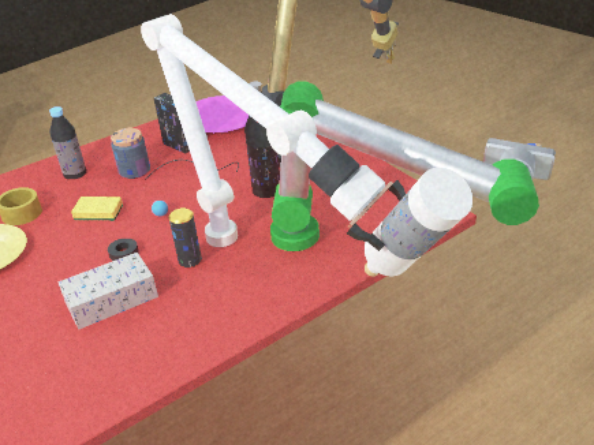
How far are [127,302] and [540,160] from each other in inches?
35.43

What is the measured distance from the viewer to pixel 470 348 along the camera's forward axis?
2.303m

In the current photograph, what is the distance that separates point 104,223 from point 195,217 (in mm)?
224

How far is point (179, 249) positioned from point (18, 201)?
53.4 centimetres

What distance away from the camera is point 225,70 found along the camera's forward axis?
4.240 feet

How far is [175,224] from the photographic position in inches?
59.87

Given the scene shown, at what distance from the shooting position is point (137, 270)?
4.933ft

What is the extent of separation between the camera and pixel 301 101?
1394mm

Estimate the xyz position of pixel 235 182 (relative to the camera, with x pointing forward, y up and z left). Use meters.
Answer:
(1.869, 0.107, 0.162)

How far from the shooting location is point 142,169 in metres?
1.906

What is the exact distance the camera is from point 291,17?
5.643 feet

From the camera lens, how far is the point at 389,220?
1.110 metres

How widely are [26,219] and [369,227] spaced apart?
2.771 feet

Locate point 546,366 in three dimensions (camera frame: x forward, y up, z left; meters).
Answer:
(2.216, -0.470, -0.814)

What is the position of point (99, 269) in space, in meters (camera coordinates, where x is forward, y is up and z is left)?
(1.516, -0.100, 0.418)

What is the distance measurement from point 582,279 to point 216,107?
4.836 feet

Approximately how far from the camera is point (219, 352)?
4.536 ft
